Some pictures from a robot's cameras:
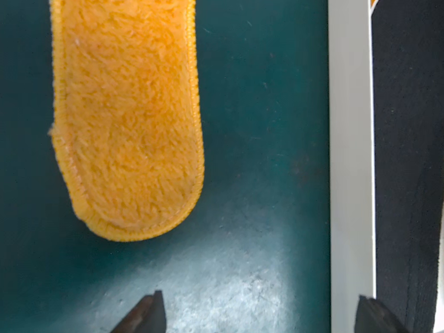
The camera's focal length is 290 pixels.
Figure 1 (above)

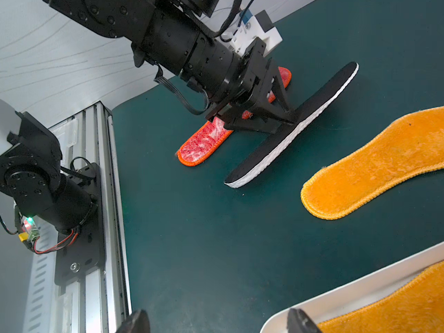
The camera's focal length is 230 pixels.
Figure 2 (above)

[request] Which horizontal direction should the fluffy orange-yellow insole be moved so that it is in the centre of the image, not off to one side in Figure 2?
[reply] Left
